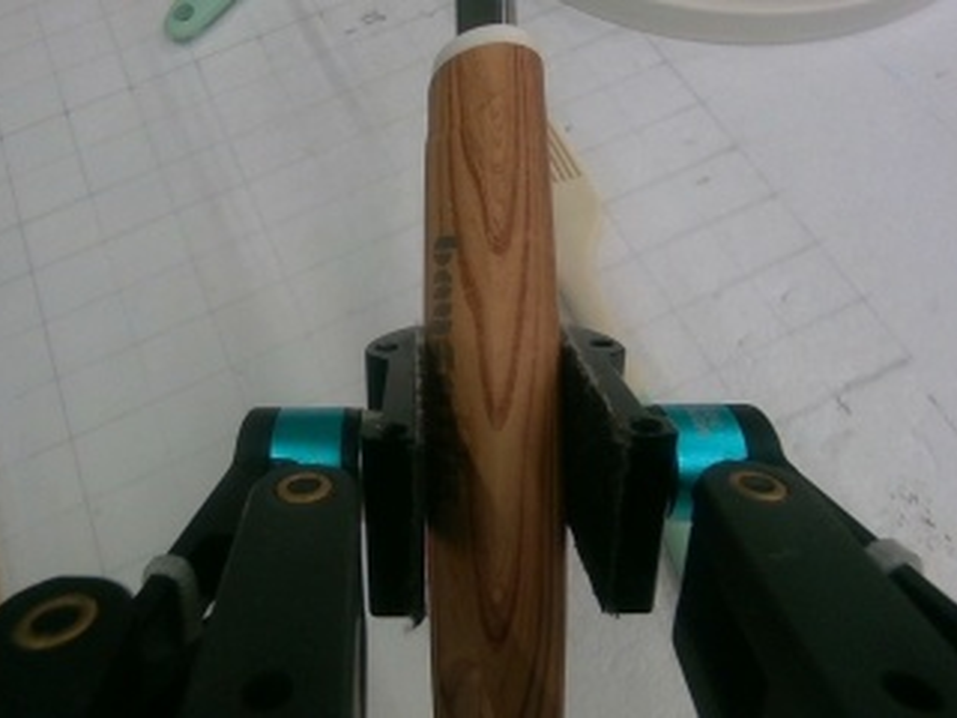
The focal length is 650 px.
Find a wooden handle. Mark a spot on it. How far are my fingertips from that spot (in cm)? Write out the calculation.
Where the fingertips would meet: pixel (474, 395), depth ~ 11.2 cm
Wooden handle: pixel (488, 381), depth ~ 7.8 cm
Ahead = object depth - fingertip depth = 7.8 - 11.2 = -3.4 cm
Right of the fingertips ~ -0.1 cm
Down from the fingertips ~ -0.4 cm
Distance = sqrt(ahead**2 + right**2 + down**2) = sqrt((-3.4)**2 + (-0.1)**2 + (-0.4)**2) = 3.4 cm
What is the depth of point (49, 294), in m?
0.197
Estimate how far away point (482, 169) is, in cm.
8.7
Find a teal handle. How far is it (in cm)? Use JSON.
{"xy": [180, 34], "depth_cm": 22.7}
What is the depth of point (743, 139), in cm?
20.0
